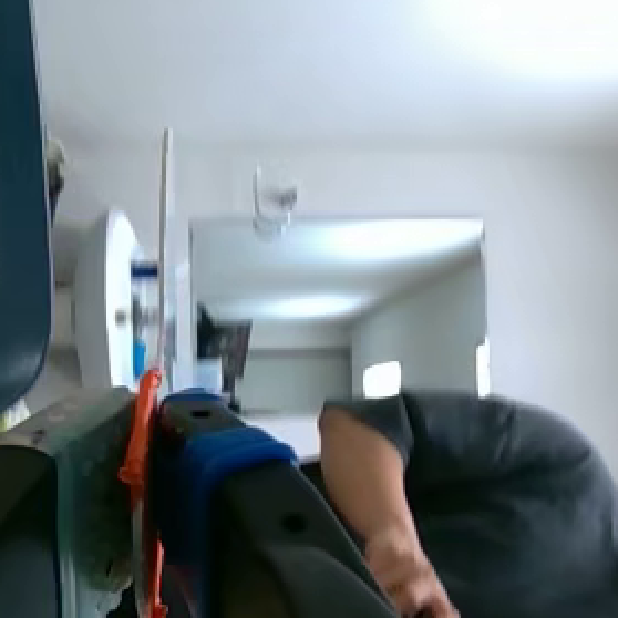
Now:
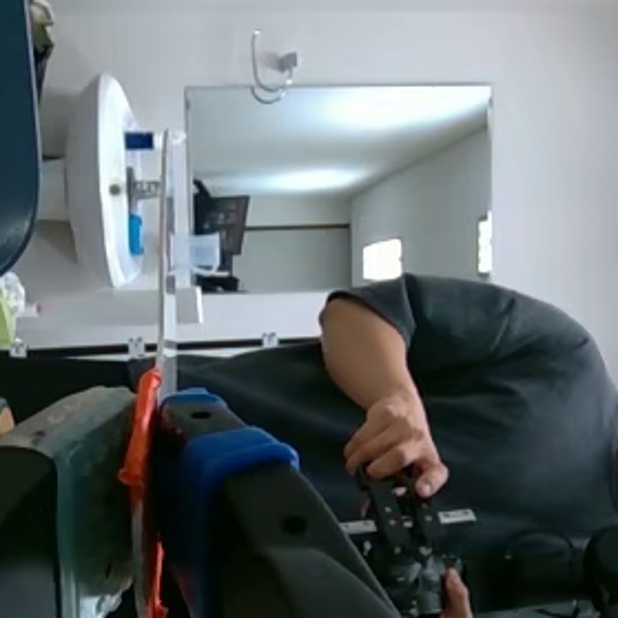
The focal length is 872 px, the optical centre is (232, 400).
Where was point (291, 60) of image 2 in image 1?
[291, 195]
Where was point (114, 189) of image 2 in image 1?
[119, 316]
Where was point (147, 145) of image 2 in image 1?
[152, 274]
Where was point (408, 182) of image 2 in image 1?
[406, 309]
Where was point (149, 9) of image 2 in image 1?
[157, 149]
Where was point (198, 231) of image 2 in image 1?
[200, 355]
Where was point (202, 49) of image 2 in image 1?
[207, 185]
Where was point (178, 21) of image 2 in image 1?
[184, 159]
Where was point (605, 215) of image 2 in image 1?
[599, 343]
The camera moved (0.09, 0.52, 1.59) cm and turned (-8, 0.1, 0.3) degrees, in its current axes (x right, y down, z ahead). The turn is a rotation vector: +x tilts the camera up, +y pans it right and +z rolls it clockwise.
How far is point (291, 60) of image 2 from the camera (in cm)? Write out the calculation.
Match in image 1: (291, 195)
Lens distortion: small
Corrected for the turn = (291, 195) rotated by (8, -0.1, -0.3) degrees = (291, 61)
Shift in y = 61 - 60 = 1 px, too small to triangulate
Estimated depth ≈ 263.4 cm
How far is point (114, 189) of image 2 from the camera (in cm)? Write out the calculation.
Match in image 1: (119, 316)
Lens distortion: small
Corrected for the turn = (119, 316) rotated by (8, -0.1, -0.3) degrees = (114, 191)
Shift in y = 191 - 189 = 2 px, too small to triangulate
Estimated depth ≈ 246.6 cm
